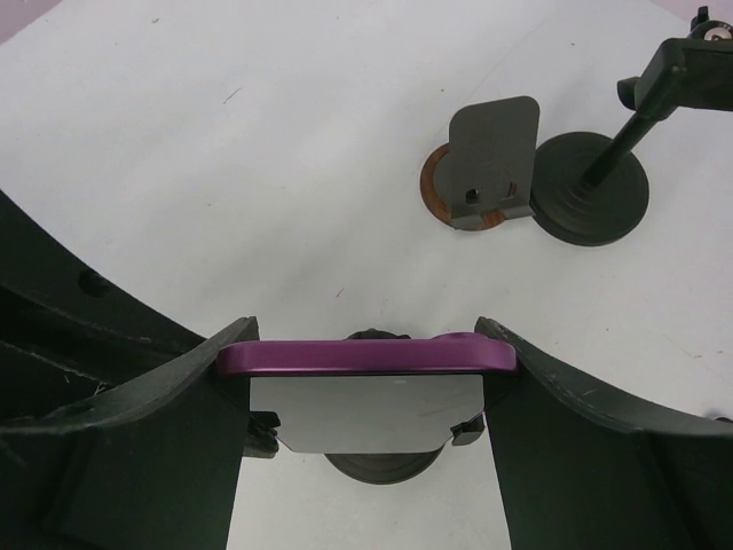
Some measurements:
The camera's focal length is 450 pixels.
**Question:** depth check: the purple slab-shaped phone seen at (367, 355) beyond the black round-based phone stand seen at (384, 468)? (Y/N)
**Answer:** N.

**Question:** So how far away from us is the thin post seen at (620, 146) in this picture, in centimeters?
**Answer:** 34.1 cm.

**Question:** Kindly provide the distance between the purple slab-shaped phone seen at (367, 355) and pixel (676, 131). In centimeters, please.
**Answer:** 47.6 cm.

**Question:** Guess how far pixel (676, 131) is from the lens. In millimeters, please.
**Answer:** 432 mm.

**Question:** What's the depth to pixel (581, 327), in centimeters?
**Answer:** 37.8 cm.

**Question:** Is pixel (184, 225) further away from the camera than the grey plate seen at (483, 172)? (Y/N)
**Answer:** Y.

